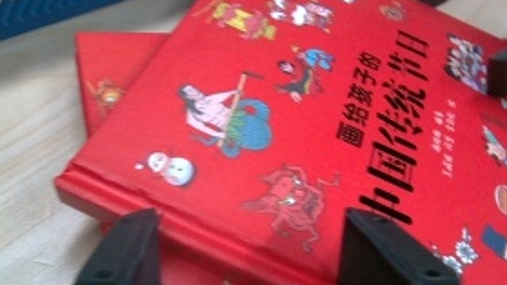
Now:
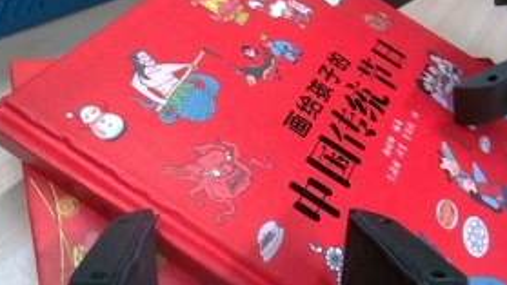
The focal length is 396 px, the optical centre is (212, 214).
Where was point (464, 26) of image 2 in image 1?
[502, 15]
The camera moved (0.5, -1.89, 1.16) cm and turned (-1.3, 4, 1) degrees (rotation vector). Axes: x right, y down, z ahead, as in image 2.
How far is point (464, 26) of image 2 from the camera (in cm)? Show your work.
Same point in image 1: (502, 15)
Lens distortion: small
Without the rotation = (502, 15) rotated by (1.3, -4, -1) degrees = (461, 9)
Shift in y = 9 − 26 = -17 px
Pixels from centre = 9 − 214 = -205 px
Depth = (focal length × move down − pixels from centre × move ahead) / shift = (396 × (-1.89) − (-205) × 1.16) / (-17) = (-748.44 − (-237.8)) / (-17) = -510.64 / (-17) = 30.0 cm
